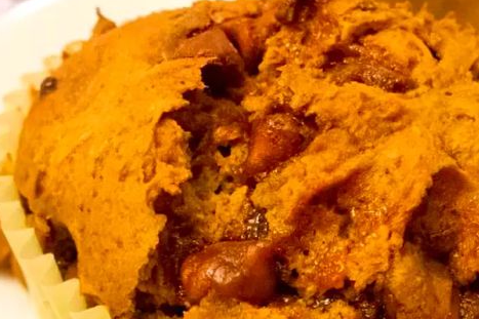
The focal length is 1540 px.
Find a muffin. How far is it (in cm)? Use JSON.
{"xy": [289, 226], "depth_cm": 16.8}
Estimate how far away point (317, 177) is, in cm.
16.9
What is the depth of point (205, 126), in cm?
17.5
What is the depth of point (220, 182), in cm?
17.4
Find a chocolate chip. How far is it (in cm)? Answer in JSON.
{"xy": [231, 272], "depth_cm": 16.6}
